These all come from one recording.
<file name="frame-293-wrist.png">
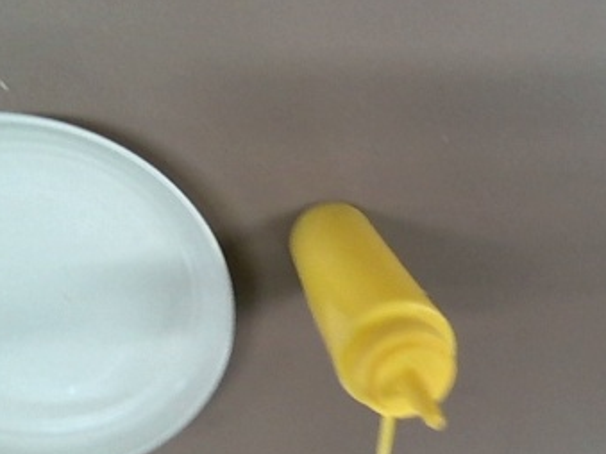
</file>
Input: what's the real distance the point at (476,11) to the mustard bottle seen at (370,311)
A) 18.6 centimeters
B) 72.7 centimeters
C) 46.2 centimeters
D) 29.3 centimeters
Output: A
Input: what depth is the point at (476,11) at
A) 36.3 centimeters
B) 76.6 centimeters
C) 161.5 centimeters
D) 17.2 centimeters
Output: A
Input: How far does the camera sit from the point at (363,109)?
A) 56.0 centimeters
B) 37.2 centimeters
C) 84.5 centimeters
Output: B
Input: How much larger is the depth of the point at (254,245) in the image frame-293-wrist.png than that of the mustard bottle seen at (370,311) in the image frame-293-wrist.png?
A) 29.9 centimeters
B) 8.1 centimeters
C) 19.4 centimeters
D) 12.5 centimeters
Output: D
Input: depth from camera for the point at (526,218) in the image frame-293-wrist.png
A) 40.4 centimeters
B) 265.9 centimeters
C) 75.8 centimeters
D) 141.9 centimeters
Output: A
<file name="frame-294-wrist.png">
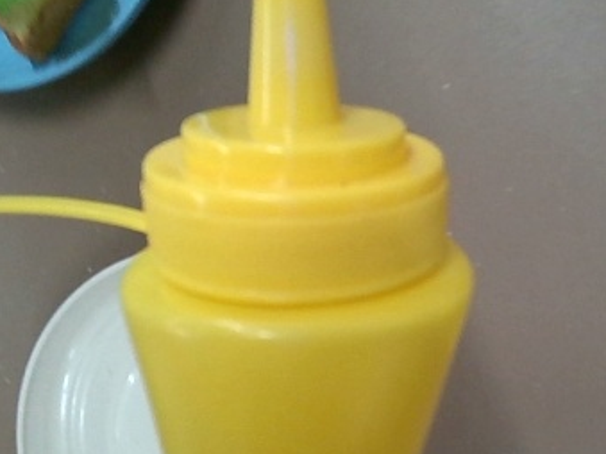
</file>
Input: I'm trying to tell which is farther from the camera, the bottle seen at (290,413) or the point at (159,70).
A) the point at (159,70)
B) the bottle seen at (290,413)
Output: A
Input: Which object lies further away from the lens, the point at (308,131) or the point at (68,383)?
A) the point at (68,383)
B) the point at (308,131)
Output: A
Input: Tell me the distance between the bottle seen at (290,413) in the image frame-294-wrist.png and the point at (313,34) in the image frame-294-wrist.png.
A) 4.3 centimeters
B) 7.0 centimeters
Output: A
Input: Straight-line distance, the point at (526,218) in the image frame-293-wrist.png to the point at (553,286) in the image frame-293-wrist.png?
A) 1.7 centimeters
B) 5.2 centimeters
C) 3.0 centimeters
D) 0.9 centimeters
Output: B
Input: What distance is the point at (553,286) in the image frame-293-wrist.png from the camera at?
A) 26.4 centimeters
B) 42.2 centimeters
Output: B
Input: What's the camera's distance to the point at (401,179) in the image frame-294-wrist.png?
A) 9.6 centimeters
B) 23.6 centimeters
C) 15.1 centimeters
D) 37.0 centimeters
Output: B
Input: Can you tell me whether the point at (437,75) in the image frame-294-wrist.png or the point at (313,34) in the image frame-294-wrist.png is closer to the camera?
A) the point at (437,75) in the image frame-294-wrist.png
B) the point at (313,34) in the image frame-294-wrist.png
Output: B
